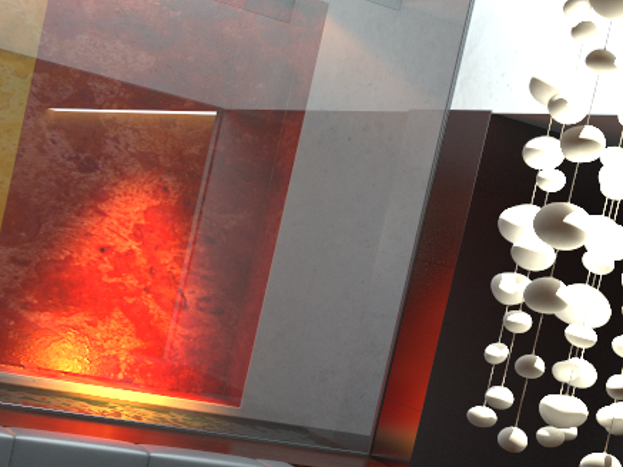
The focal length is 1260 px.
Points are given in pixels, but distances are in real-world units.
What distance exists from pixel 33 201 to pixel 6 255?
0.35 meters

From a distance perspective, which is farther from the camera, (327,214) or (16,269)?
(327,214)

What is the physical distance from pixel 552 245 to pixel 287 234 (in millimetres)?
4948

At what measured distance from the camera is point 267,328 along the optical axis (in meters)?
8.14

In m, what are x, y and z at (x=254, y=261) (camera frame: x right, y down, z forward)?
(-0.36, 0.18, 8.05)

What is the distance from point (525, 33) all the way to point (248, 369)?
2740mm

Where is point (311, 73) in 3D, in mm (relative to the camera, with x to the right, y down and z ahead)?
(-6, -1014, 8125)

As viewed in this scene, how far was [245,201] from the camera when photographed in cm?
798

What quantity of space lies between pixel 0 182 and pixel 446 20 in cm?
322

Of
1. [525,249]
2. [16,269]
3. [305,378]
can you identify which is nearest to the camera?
[525,249]

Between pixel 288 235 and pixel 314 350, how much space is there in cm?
80

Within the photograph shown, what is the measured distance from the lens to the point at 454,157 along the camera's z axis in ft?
27.9

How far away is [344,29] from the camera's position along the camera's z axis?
26.9 feet

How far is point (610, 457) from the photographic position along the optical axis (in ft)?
10.4

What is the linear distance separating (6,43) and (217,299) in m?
2.05

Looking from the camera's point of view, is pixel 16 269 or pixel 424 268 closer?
pixel 16 269

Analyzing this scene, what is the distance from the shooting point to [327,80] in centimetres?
818

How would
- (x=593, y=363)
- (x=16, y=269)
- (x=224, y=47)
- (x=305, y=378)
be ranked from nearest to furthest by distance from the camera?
(x=16, y=269)
(x=224, y=47)
(x=305, y=378)
(x=593, y=363)

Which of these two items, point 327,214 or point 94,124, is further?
point 327,214

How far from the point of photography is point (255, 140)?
7.98m

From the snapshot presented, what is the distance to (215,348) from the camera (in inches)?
314

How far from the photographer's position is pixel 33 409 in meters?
7.41

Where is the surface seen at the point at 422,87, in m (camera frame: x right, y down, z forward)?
(0.73, -0.96, 8.55)
